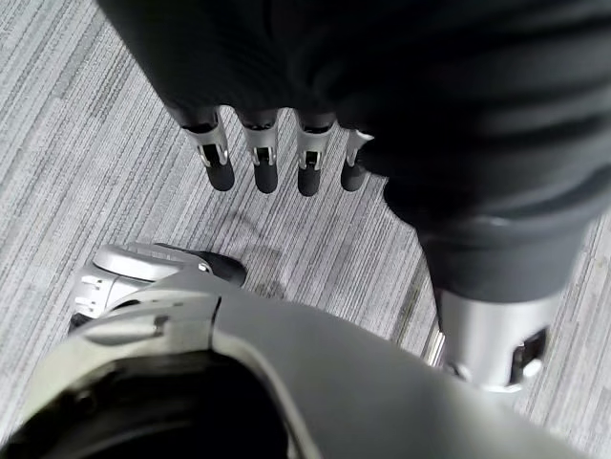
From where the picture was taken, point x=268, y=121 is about 15.6 cm away.
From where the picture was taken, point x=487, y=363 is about 6.4 cm away.
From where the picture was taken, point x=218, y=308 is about 14.5 cm away.
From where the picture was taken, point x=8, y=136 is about 50.2 cm away.
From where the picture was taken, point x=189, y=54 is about 6.5 cm away.
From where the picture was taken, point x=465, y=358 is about 6.9 cm away.
